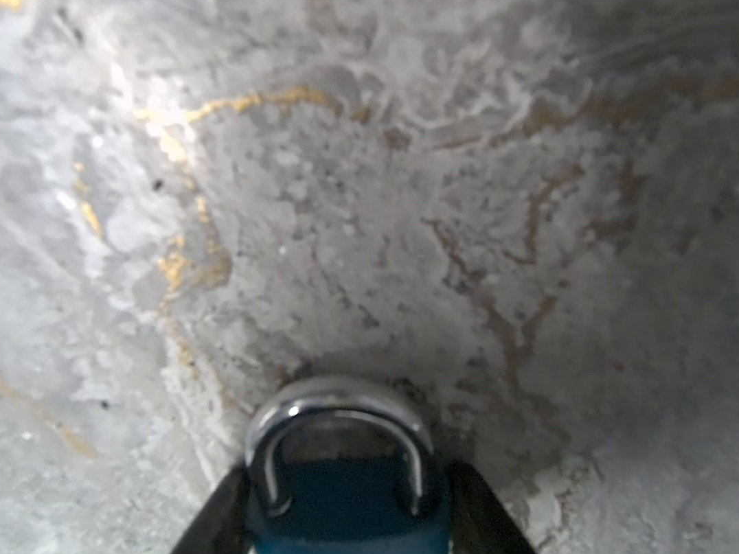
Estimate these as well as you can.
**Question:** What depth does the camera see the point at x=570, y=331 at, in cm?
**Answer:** Roughly 7.7 centimeters.

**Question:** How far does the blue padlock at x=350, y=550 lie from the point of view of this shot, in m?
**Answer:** Looks like 0.089 meters.

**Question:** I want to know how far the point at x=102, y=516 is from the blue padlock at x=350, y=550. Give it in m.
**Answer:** ~0.057 meters

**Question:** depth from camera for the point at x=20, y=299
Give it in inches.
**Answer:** About 2.8 inches from the camera.

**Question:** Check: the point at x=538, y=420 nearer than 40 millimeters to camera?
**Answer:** No

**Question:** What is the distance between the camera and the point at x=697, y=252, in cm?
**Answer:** 6.9 centimeters.

